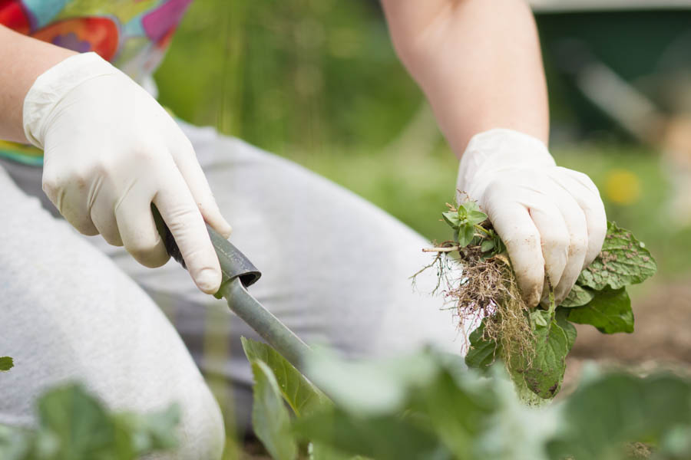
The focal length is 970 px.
Is it more than 40 cm from the camera to the white latex glove near [122, 165]?
A) No B) Yes
B) Yes
Depth of the dark handle grip near [223, 251] from the viewer?
A) 29.4 cm B) 63.0 cm
B) 63.0 cm
What's nearer the camera in this picture, the uprooted weed near [484, 297] or point [416, 264]?
A) point [416, 264] B) the uprooted weed near [484, 297]
B) the uprooted weed near [484, 297]
Quick check: how far is the uprooted weed near [484, 297] from the dark handle grip near [223, 251]?
A) 17.1 cm B) 27.9 cm
A) 17.1 cm
